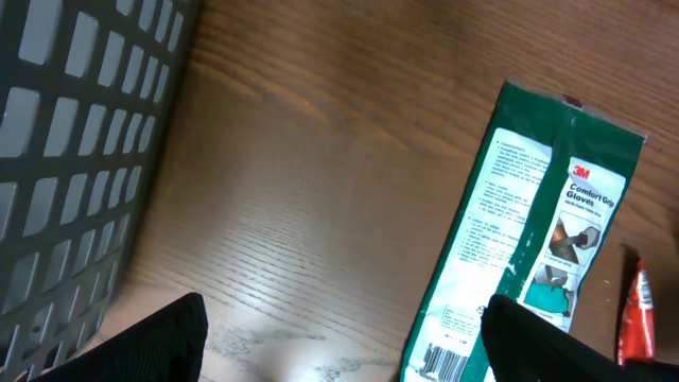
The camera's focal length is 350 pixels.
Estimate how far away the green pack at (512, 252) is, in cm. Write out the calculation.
Actual size ≈ 12.2 cm
Endpoints: (450, 229), (582, 278)
Apparent size = √((582 - 450)² + (278 - 229)²) = 141 px
Depth = focal length × actual size / apparent size = 350 × 12.2 / 141 = 30.3 cm
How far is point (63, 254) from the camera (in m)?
0.179
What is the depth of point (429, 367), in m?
0.301
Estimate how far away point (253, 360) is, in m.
0.309
